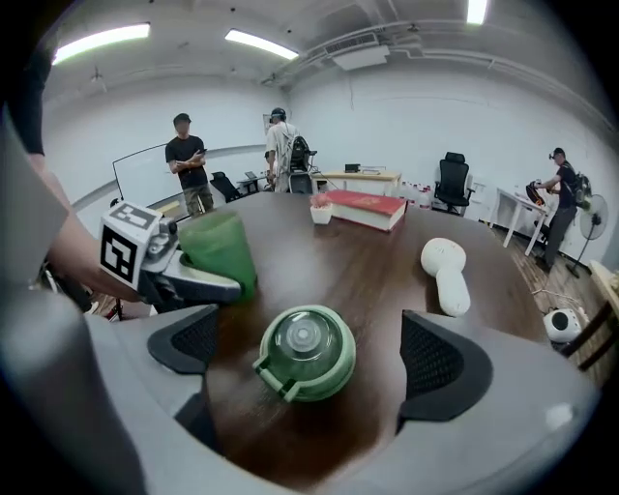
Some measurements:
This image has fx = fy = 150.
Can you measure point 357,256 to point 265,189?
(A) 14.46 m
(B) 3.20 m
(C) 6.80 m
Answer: B
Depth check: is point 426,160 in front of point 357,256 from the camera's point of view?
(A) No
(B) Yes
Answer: A
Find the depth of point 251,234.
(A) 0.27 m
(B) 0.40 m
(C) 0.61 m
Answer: B
